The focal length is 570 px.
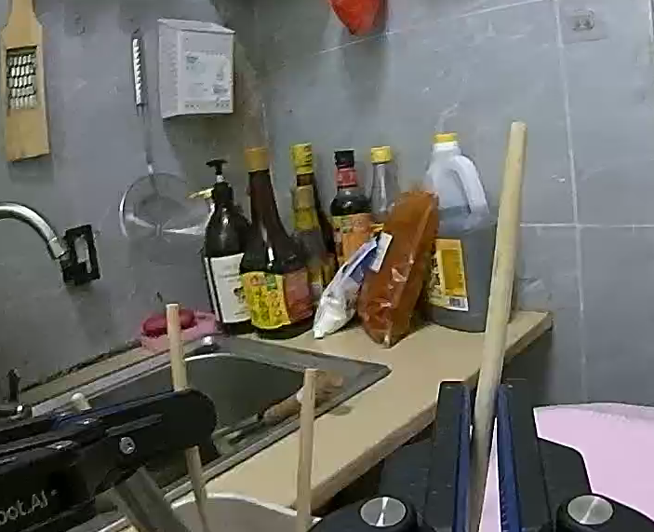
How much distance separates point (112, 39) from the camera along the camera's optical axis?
827 millimetres

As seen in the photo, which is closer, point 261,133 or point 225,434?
point 225,434

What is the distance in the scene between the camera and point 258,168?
2.631 feet

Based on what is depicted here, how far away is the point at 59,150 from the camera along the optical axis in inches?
30.87

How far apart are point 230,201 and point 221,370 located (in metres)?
0.253

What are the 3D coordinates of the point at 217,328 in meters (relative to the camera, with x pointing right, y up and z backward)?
(-0.177, -0.097, -0.897)

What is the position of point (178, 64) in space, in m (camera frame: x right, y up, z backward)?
(-0.247, 0.307, -0.843)

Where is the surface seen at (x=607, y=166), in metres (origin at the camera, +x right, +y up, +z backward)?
(0.339, 0.124, -0.633)

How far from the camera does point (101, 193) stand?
841 millimetres

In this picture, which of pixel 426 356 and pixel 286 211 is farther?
pixel 286 211

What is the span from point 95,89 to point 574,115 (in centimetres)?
70.3

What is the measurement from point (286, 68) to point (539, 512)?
991mm

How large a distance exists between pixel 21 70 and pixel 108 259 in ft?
1.039

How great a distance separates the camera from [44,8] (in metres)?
0.733

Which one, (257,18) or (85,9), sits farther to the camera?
(257,18)

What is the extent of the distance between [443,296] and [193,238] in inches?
17.71

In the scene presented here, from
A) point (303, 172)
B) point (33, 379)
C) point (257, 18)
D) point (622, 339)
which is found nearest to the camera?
point (622, 339)

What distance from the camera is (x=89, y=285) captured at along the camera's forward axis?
833 mm

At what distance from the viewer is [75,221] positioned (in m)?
0.811

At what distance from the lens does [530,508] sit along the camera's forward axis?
81mm

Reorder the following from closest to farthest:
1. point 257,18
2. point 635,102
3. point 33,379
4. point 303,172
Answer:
point 635,102, point 33,379, point 303,172, point 257,18

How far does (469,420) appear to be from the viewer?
0.347ft

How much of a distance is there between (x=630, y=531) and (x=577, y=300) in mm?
692
